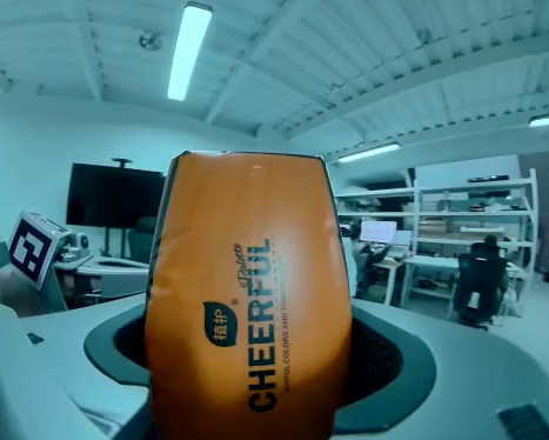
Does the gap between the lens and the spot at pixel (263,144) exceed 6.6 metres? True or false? False
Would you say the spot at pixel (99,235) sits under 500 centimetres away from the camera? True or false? True
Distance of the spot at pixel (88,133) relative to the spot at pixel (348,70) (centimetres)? Somewhere around 558 centimetres.
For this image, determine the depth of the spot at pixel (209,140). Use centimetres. I'd estimate 426 centimetres.
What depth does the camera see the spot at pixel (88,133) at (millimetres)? 2309 millimetres from the camera.
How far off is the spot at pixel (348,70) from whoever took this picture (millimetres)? The spot at pixel (348,70) sits about 2701 millimetres away.
